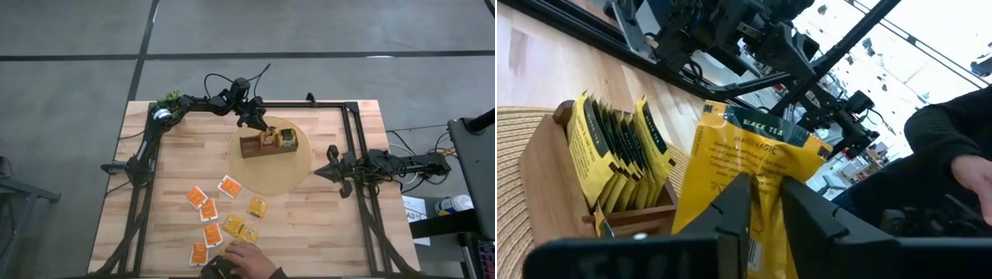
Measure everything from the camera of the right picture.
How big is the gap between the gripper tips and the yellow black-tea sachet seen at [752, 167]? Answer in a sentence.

The yellow black-tea sachet seen at [752, 167] sits 1.3 cm from the gripper's fingertips.

